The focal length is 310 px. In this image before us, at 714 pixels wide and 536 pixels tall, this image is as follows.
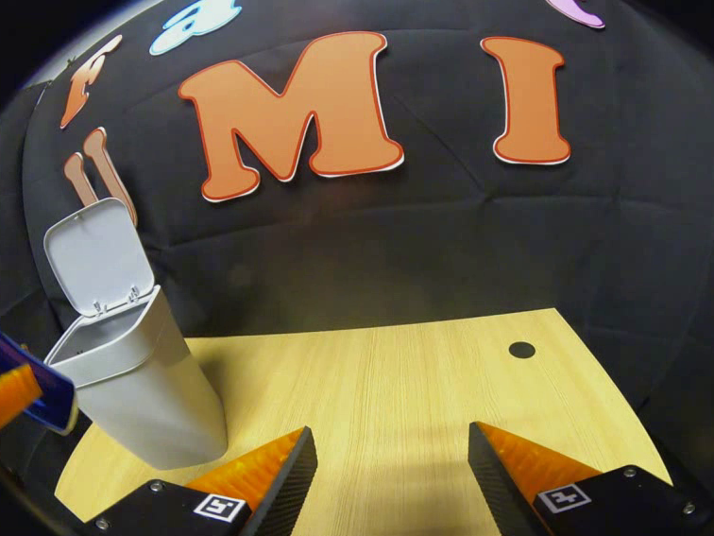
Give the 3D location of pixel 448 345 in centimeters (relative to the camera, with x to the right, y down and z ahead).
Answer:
(19.1, 18.2, 59.5)

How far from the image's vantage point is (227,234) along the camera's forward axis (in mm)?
560

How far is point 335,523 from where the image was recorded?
27.4 centimetres

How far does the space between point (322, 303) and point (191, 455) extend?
441 millimetres

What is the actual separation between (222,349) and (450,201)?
2.184 feet

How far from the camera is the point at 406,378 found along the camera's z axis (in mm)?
534

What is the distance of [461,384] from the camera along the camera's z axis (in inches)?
19.40

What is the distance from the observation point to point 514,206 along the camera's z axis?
19.11 inches

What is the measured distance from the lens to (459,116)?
1.353 ft

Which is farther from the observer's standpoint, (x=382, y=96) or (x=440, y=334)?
(x=440, y=334)

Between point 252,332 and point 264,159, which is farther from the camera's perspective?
point 252,332

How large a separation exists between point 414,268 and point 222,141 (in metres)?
0.45

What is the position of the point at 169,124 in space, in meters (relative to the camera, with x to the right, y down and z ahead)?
(-0.358, -0.322, 0.434)

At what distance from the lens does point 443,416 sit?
0.43m

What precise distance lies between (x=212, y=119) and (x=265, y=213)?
229 millimetres

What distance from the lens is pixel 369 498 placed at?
1.020 feet

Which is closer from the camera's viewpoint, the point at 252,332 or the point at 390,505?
the point at 390,505

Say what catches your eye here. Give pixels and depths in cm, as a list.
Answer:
- bin [143, 387]: 30.0 cm
